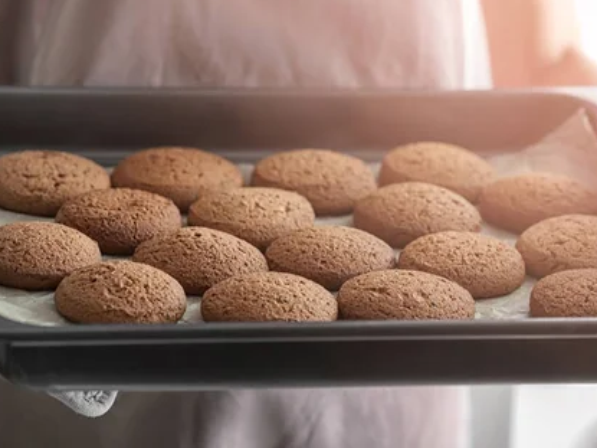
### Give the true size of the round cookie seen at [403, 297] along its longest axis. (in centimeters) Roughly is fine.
6 cm

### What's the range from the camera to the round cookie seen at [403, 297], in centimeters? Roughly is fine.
87 cm

